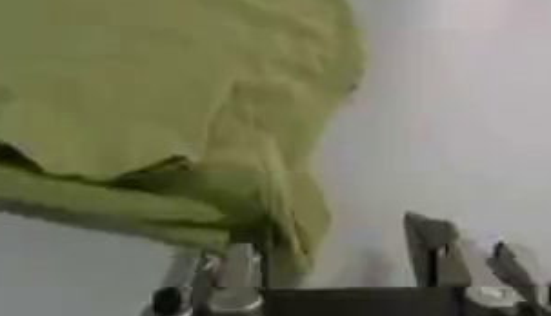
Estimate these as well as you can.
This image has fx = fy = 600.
Q: At what distance from the camera does point x=170, y=88 appear (mm)? Number only.
A: 314
Q: i need the depth for point x=451, y=133
Use mm. Number only.
A: 311
Q: Point x=60, y=222 — depth (mm)? Number only.
A: 250
Q: point x=317, y=0 further from lens than point x=228, y=198
A: yes
Q: Where along the depth axis is point x=362, y=59, counting from the camera (mm)? Number only.
A: 353
